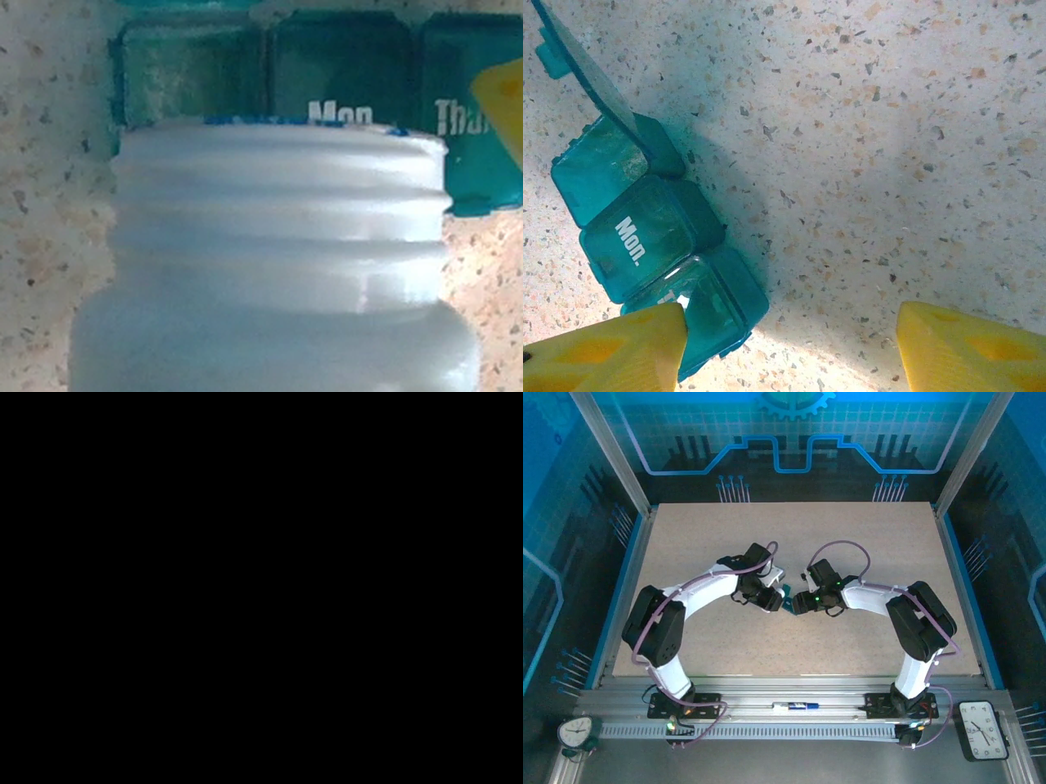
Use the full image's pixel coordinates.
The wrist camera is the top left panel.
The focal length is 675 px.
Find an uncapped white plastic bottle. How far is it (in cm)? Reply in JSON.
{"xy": [267, 373], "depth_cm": 5.5}
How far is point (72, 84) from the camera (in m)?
0.137
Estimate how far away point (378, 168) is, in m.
0.061
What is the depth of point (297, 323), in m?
0.058
